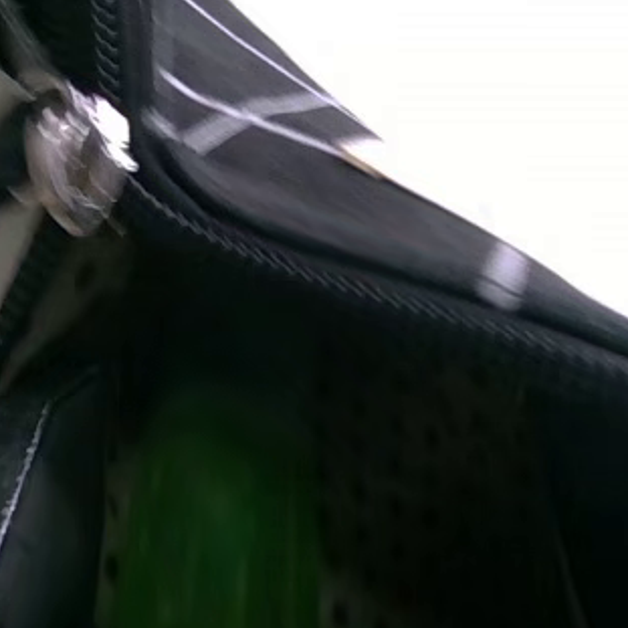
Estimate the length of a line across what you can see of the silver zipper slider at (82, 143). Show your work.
Real size ≈ 1.1 cm
Edge pixels: (47, 209), (105, 101)
Size in pixels = √((105 − 47)² + (209 − 101)²) = 123 px
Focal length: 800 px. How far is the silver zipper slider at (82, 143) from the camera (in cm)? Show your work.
Depth = focal length × real size / size in pixels = 800 × 1.1 / 123 = 7.2 cm
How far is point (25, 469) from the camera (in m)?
0.07
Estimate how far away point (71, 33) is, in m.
0.07
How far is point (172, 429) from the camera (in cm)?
8.5
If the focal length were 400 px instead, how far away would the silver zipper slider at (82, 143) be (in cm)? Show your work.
Depth = focal length × real size / size in pixels = 400 × 1.1 / 123 = 3.6 cm
